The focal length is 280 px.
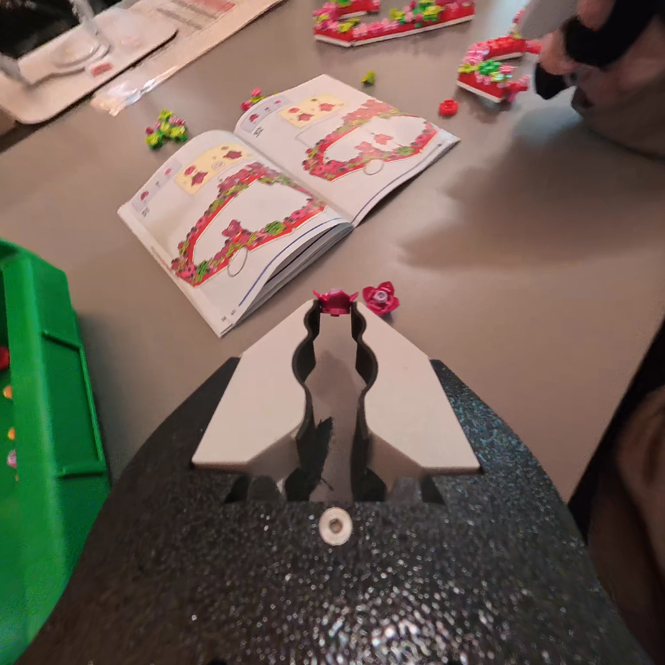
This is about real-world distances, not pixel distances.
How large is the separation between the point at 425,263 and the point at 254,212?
127 millimetres

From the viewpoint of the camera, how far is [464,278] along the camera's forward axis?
0.608 feet

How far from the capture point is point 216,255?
0.20 meters

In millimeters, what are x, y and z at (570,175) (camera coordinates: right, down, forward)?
(177, -117, 208)

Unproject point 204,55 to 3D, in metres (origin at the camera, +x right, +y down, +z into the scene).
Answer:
(-0.154, -0.333, 0.336)

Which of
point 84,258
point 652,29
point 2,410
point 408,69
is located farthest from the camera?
point 408,69

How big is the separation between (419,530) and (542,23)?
0.26m

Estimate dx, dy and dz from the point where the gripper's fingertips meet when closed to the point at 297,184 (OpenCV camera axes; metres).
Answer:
(-0.028, -0.104, 0.073)

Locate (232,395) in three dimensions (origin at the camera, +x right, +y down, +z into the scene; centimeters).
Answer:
(-2.9, 1.8, 8.0)

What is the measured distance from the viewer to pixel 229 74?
0.32m

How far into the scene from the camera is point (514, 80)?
0.26m

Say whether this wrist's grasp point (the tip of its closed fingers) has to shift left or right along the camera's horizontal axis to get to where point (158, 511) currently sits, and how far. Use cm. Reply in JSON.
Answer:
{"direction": "left", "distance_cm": 3.5}

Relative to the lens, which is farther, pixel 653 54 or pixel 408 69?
pixel 408 69

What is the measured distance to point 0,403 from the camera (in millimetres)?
181

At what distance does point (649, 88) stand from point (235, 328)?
1.008 ft

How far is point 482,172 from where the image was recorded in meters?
0.22

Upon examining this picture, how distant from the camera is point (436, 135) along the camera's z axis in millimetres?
235

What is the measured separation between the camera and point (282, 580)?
43 mm

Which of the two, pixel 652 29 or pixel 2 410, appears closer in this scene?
pixel 652 29

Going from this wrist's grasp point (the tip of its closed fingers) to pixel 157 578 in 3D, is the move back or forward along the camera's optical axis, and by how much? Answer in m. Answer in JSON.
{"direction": "back", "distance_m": 0.109}

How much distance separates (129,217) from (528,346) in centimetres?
31.9

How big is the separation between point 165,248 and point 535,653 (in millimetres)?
265

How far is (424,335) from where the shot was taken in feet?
0.57

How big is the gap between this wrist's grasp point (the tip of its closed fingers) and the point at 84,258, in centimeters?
22.3

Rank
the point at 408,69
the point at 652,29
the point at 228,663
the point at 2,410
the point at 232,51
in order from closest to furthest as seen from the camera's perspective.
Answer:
the point at 228,663, the point at 652,29, the point at 2,410, the point at 408,69, the point at 232,51

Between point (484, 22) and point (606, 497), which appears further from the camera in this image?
point (484, 22)

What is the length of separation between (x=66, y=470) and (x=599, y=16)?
331 millimetres
